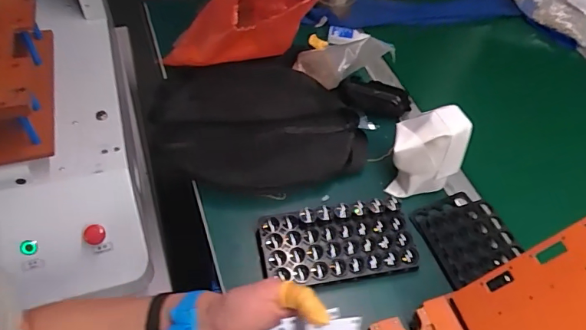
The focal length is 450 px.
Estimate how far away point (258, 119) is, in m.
0.651
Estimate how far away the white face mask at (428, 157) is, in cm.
61.4
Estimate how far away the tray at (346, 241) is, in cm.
56.8
